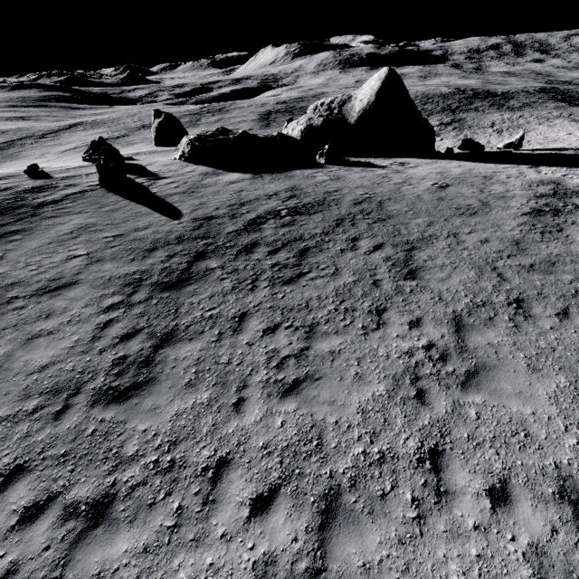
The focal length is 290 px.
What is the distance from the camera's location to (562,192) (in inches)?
578

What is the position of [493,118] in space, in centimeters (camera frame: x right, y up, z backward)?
(3629, 3034, -5150)

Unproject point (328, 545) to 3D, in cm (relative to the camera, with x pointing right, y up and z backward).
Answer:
(63, -409, -462)

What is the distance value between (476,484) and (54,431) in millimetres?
8556

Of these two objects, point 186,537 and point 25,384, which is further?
point 25,384

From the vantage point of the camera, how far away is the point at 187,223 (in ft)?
44.6

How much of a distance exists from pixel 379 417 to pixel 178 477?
4.18 m

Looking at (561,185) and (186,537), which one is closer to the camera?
(186,537)

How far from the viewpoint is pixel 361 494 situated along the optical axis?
513 cm

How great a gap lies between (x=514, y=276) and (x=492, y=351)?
3753 millimetres

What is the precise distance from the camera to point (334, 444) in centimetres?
581

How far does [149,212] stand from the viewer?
1458 cm

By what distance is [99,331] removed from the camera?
859 cm

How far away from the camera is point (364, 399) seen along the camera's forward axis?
6531 millimetres

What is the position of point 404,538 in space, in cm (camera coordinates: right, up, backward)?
(185, -399, -463)

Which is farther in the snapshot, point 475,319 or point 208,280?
point 208,280

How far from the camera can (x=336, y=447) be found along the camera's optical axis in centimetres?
577

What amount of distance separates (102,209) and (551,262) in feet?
64.4

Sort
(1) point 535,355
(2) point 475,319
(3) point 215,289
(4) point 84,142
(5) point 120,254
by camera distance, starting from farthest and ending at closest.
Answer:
1. (4) point 84,142
2. (5) point 120,254
3. (3) point 215,289
4. (2) point 475,319
5. (1) point 535,355

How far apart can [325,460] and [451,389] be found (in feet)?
11.0

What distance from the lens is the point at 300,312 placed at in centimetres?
880

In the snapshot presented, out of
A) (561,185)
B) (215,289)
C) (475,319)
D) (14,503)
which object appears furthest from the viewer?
(561,185)

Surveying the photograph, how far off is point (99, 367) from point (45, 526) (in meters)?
3.39
